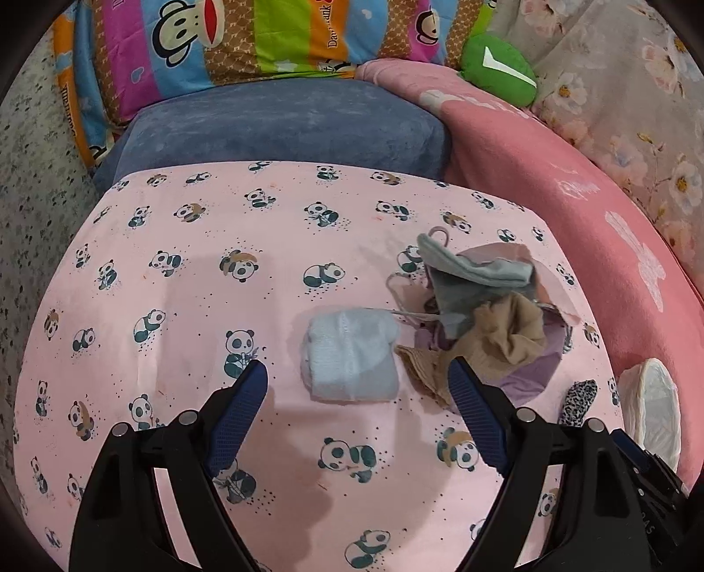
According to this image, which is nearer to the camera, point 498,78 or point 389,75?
point 389,75

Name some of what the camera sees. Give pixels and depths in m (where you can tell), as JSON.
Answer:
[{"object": "blue cushion", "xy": [286, 128], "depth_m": 0.391}, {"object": "green plush", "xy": [497, 66]}, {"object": "striped monkey-print pillow", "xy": [247, 39]}, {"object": "pink panda-print cloth", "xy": [198, 308], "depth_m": 0.179}, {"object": "folded pale blue cloth", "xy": [349, 354], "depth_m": 0.138}]

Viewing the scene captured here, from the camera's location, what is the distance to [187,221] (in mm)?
227

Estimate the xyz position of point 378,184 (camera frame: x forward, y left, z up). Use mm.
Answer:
(299, -24, 121)

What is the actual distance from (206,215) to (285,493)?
0.821ft

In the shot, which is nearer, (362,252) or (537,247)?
(362,252)

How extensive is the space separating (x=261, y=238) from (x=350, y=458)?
0.188 metres

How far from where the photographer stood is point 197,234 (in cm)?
22.0

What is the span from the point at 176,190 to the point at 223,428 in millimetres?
299

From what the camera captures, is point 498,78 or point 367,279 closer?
point 367,279

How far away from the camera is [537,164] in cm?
38.9

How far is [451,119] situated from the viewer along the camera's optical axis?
512 mm

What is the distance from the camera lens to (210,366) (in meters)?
0.157

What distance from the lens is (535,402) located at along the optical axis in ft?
0.580

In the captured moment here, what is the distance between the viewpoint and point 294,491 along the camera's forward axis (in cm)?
12.3

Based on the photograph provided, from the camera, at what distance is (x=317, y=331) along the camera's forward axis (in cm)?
14.6

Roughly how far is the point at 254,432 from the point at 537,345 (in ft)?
0.567

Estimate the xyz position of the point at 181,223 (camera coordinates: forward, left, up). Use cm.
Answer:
(22.5, 17.7, 6.5)
